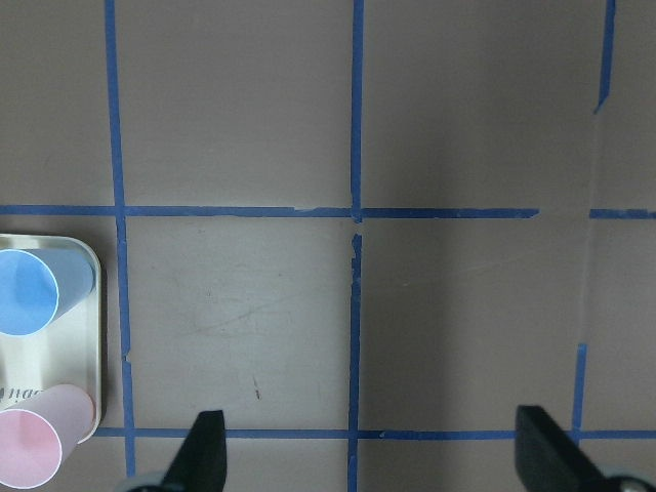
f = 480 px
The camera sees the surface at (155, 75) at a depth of 466mm.
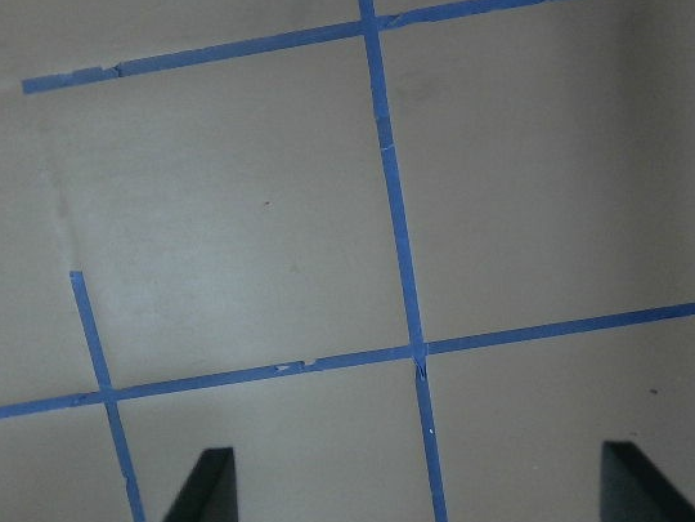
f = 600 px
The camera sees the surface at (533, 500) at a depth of 489mm.
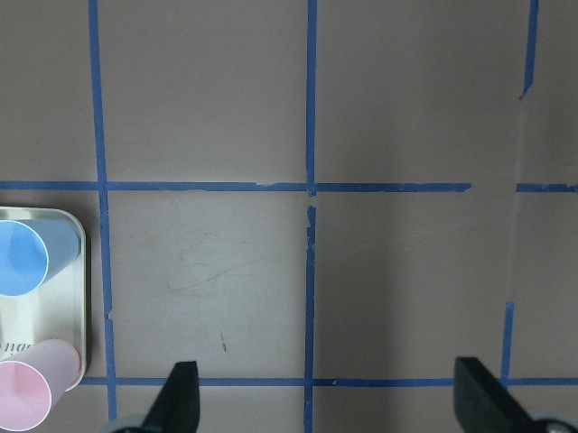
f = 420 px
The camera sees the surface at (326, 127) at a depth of 474mm.
